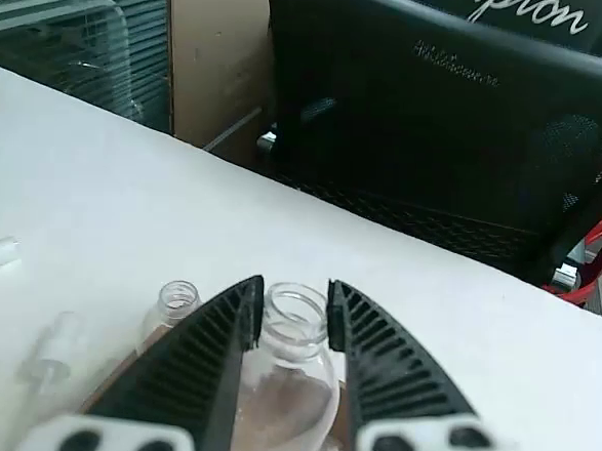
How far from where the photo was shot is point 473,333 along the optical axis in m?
0.396

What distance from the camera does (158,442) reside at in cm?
7.6

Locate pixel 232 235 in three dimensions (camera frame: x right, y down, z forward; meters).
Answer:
(-0.066, 0.009, 0.445)

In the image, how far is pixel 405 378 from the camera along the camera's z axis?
0.093 metres

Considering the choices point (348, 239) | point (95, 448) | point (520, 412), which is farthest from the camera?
point (348, 239)

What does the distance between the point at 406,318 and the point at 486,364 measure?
0.235 ft

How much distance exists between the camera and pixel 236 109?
1.545 m

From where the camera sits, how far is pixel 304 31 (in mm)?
546

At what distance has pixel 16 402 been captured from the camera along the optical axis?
11.31 inches

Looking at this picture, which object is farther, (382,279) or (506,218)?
(506,218)

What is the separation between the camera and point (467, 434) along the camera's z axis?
3.07 inches

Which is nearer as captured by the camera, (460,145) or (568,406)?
(568,406)

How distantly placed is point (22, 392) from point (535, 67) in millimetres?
505

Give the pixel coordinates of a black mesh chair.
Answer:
(434, 136)

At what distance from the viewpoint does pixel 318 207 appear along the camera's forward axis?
505 mm

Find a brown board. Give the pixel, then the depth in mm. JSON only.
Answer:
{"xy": [216, 66], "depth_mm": 1350}

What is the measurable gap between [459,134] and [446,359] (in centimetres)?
28.1

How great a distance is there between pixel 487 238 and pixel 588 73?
0.258 metres

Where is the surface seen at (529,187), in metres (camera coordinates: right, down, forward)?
(0.275, -0.046, 0.553)
